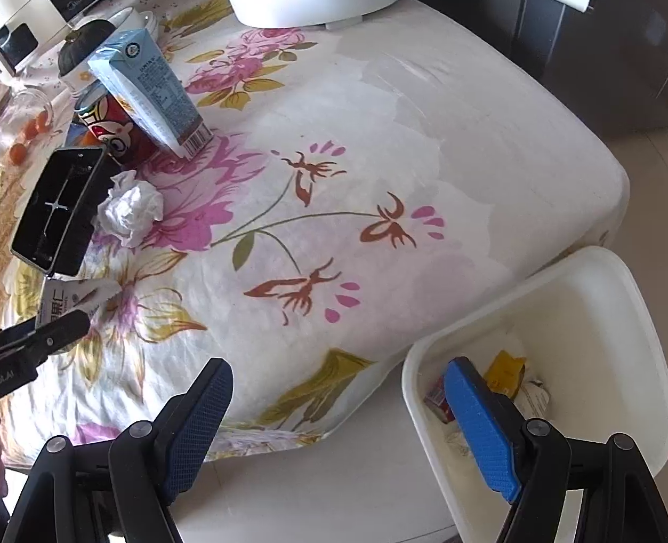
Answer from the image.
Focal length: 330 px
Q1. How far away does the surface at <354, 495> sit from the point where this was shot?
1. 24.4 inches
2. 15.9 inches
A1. 2

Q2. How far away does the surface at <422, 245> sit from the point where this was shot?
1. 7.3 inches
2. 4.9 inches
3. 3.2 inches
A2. 1

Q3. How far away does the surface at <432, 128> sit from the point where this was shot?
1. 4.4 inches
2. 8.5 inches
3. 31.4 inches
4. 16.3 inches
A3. 2

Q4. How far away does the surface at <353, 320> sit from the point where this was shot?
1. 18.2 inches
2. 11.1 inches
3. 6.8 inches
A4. 3

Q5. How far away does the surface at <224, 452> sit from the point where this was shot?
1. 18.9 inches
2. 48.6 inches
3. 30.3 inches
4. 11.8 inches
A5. 4

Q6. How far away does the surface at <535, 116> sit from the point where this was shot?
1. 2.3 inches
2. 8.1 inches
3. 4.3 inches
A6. 2

